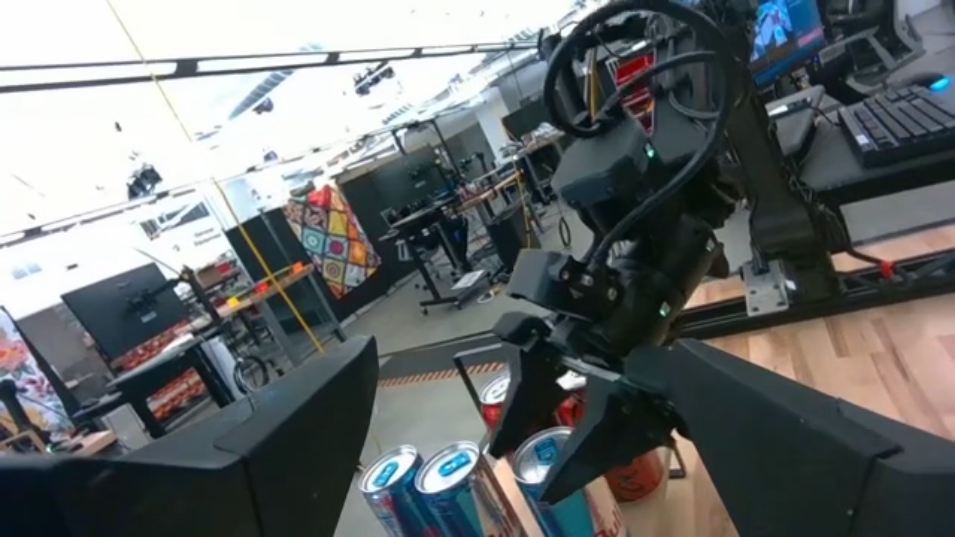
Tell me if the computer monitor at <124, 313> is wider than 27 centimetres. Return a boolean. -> true
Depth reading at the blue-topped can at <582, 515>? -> 29.1 centimetres
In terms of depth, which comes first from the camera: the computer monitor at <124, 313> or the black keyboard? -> the black keyboard
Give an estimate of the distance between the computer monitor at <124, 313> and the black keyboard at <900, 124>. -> 340.6 centimetres
